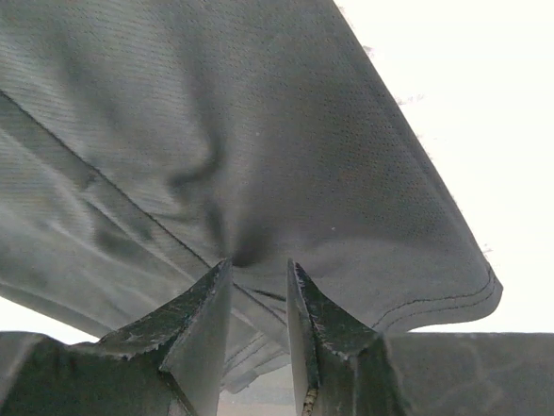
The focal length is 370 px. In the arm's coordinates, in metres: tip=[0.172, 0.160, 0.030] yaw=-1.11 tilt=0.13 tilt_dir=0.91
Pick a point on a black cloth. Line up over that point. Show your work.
Black cloth: pixel (149, 141)
Going straight down, the gripper lands at: (261, 240)
Error right in the picture ≈ -0.040 m
Error up in the picture ≈ 0.046 m
Picture right, in the arm's axes = (cos(yaw), sin(yaw)) = (cos(-1.11), sin(-1.11)) = (0.445, -0.896)
Picture up, in the arm's axes = (-sin(yaw), cos(yaw)) = (0.896, 0.445)
Move = error right * picture right + error up * picture up = -0.040 * (0.445, -0.896) + 0.046 * (0.896, 0.445) = (0.023, 0.056) m
Goal = tip + move = (0.172, 0.160) + (0.023, 0.056) = (0.195, 0.216) m
Length of the move = sqrt(0.023^2 + 0.056^2) = 0.061 m
Lined up before the move (within 0.02 m)? 0.061 >= 0.02, so no
